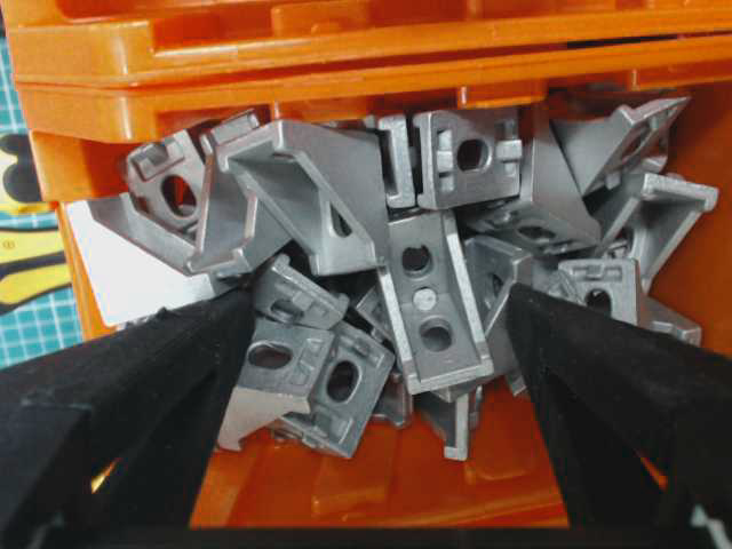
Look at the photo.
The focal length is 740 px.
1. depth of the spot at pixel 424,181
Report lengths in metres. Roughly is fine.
0.15 metres.
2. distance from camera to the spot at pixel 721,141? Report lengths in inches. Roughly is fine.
7 inches.
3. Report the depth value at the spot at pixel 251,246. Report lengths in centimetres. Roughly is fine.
15 centimetres.
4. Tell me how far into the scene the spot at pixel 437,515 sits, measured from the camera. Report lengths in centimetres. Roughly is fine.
17 centimetres.
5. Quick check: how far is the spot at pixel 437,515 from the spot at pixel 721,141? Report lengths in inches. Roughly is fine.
4 inches.
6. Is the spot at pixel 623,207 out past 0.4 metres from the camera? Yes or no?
No.
